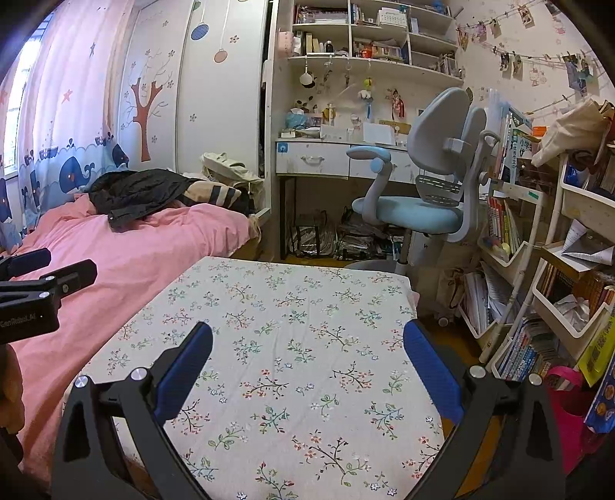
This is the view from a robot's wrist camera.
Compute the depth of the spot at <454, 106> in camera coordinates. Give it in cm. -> The camera is 50.2 cm from the spot at <454, 106>.
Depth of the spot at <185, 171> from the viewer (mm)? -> That's 1287 mm.
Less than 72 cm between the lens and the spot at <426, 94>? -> nope
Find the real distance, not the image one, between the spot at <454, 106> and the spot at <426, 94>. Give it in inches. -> I get 50.9 in.
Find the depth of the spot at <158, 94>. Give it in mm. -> 1064 mm.
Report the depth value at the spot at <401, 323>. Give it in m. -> The camera is 0.381 m from the spot at <401, 323>.
